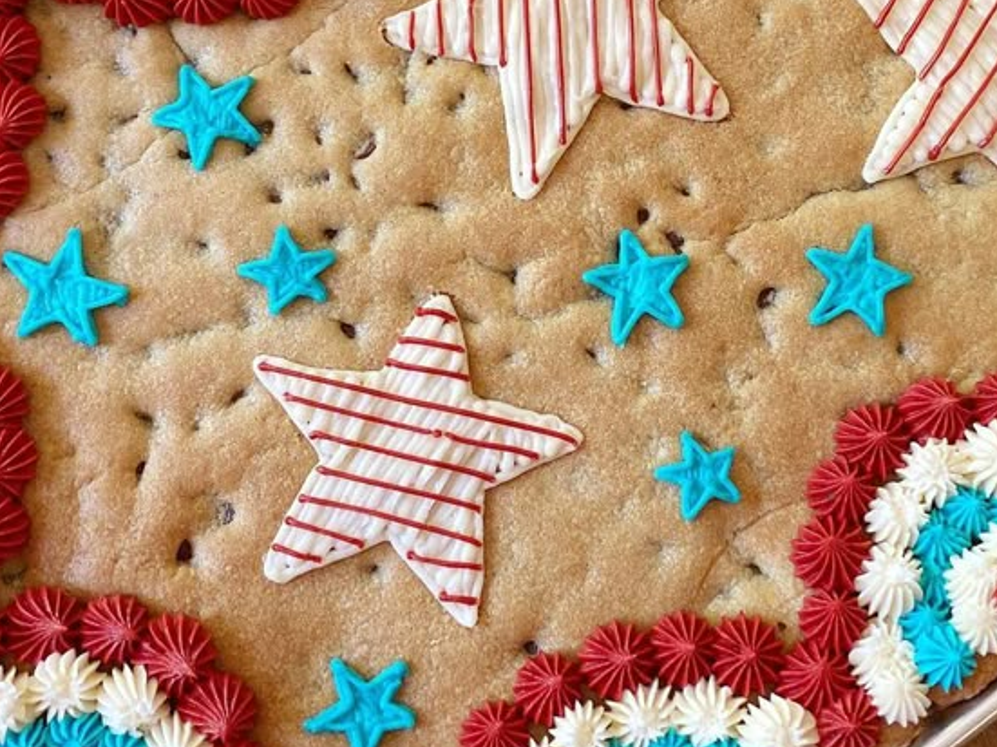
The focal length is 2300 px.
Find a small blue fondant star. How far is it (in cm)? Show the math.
Location: (64, 290)
Edges: (4, 257), (122, 304)
Apparent span = √((122 - 4)² + (304 - 257)²) = 127 px
Real span ≈ 3.4 cm
Depth = focal length × real span / apparent span = 2300 × 3.4 / 127 = 61.6 cm
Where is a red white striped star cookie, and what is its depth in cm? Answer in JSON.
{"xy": [569, 13], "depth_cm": 63.0}
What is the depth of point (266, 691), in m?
0.605
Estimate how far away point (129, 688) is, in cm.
59.4
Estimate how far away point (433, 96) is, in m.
0.628
